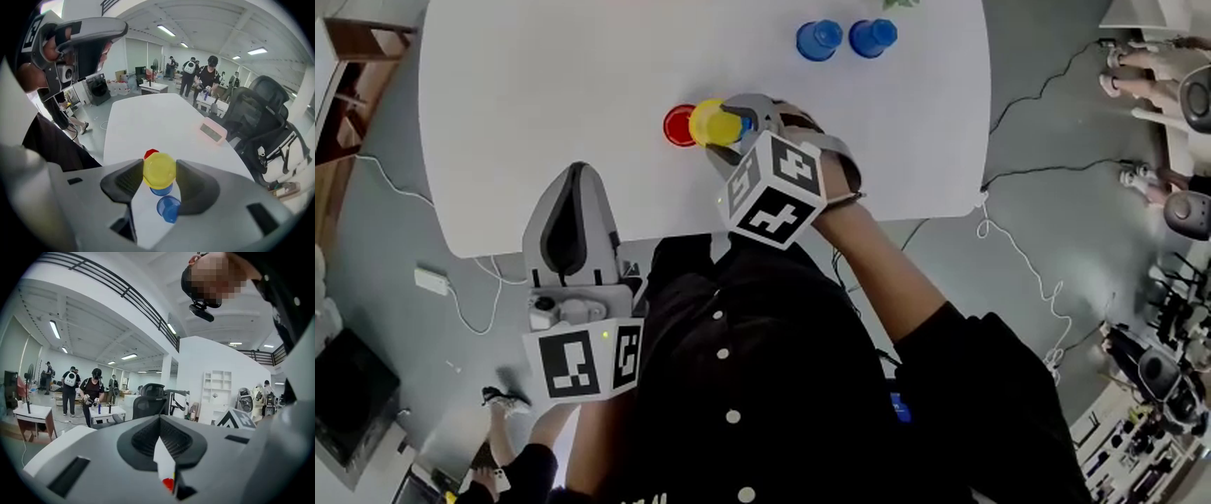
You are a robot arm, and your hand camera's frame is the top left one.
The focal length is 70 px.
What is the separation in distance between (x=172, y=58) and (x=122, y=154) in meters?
6.01

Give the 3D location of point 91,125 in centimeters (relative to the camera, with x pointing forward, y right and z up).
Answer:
(128.6, -149.8, -4.1)

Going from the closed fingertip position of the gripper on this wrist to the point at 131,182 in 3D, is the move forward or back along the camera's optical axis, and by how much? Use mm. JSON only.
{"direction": "back", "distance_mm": 30}

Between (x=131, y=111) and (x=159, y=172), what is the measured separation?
43.9cm

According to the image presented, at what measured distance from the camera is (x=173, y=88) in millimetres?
3383

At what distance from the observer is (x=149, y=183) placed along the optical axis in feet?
0.31

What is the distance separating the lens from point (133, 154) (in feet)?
0.87

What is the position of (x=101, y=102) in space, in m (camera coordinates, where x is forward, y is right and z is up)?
(1.941, -1.829, 0.690)

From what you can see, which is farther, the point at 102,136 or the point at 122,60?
the point at 122,60

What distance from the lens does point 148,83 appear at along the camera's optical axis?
5.515ft

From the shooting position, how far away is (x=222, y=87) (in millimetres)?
2802

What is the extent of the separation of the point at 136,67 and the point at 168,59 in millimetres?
2785

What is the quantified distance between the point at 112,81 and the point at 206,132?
9.982 ft

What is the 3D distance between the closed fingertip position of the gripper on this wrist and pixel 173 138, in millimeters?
236

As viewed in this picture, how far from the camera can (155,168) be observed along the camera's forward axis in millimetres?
99

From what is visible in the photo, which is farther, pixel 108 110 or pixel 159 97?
pixel 108 110

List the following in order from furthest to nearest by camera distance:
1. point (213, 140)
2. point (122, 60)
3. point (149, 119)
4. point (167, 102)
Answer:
point (122, 60), point (167, 102), point (149, 119), point (213, 140)

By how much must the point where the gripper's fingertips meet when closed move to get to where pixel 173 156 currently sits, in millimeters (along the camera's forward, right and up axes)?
(162, 57, -74)

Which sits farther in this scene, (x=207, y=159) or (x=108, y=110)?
(x=108, y=110)

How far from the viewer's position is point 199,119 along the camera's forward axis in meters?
0.43

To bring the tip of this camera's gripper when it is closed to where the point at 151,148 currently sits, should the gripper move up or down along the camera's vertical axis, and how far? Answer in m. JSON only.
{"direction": "down", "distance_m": 0.047}

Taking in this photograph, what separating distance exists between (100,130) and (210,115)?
6.087 ft

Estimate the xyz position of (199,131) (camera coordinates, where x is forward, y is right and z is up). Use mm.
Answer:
(359, 205, -38)

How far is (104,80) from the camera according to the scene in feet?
5.72

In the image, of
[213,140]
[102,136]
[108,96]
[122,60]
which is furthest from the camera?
[122,60]

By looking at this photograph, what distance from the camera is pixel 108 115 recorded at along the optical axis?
155.4 centimetres

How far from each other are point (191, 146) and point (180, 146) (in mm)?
49
